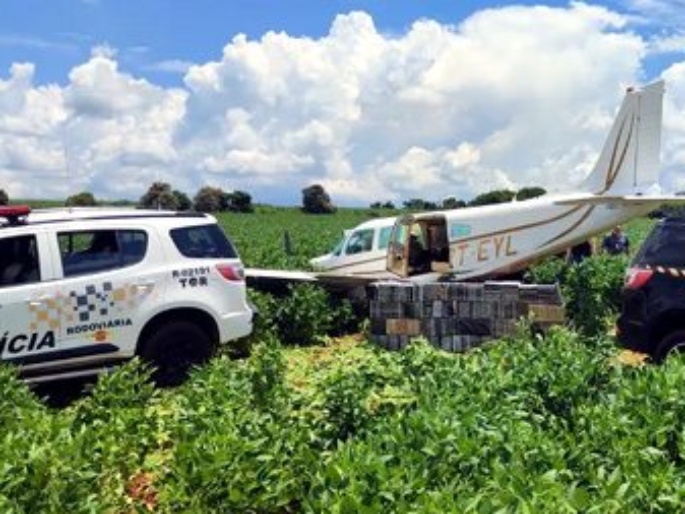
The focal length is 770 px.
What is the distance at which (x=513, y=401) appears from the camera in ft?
15.7

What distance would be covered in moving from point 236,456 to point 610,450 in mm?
1919

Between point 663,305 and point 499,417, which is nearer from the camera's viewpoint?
point 499,417

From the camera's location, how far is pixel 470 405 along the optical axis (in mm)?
4430

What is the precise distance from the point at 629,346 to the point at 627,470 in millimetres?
6120

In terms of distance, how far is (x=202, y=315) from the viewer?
9.95 m

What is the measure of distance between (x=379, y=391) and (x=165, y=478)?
5.29ft

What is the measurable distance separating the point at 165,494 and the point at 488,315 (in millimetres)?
8480

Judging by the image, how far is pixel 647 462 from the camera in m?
3.41

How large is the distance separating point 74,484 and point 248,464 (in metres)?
0.82

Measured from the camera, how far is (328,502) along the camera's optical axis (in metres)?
3.15

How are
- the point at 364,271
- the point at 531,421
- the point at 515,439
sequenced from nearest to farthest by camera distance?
the point at 515,439, the point at 531,421, the point at 364,271

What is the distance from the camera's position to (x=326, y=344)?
45.6 feet

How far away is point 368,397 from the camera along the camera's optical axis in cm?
514

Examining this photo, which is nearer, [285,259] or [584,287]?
[584,287]

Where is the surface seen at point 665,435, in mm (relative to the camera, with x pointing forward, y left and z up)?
(4077, -1790, -995)

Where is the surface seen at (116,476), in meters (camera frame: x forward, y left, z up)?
(5.00, 1.38, -1.36)

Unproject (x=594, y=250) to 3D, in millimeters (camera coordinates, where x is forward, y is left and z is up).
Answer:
(21714, -7304, 179)

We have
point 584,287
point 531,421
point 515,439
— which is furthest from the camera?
point 584,287

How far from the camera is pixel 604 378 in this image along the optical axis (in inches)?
214

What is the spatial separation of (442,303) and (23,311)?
19.5ft

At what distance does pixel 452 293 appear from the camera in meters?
12.1

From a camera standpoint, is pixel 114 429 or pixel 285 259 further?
pixel 285 259
